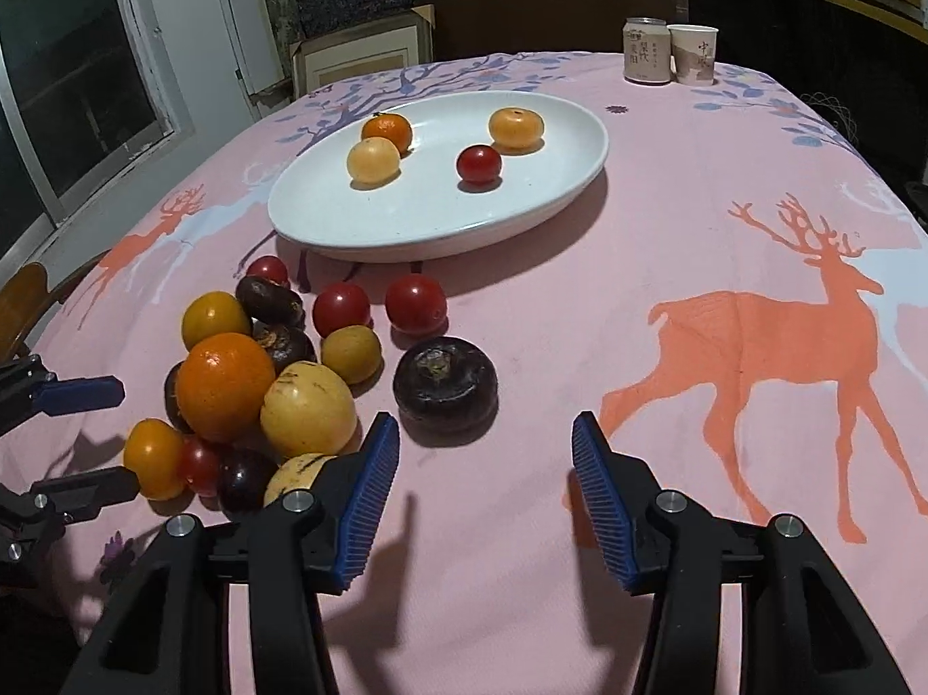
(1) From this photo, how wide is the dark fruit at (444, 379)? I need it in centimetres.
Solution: Approximately 4 centimetres.
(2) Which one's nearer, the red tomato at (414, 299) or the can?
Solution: The red tomato.
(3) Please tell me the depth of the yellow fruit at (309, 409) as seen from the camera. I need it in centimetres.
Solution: Approximately 14 centimetres.
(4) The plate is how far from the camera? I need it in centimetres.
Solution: Approximately 27 centimetres.
